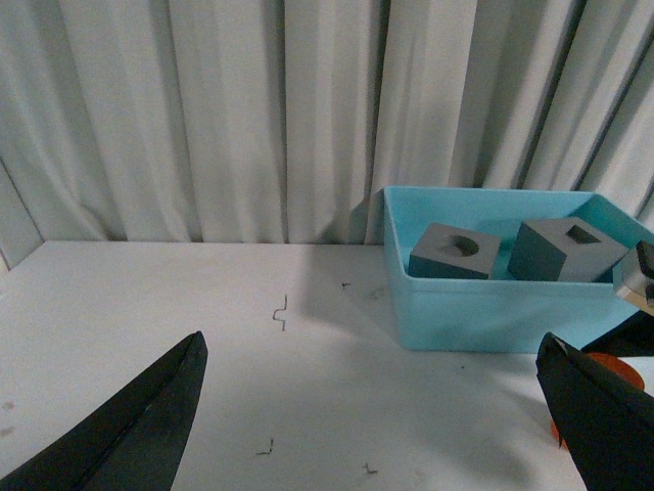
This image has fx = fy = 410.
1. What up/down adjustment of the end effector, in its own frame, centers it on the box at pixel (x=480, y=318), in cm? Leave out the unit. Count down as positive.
20.7
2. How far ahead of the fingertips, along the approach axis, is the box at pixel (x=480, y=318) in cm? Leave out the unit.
25.9
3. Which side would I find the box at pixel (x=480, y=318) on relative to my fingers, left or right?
right
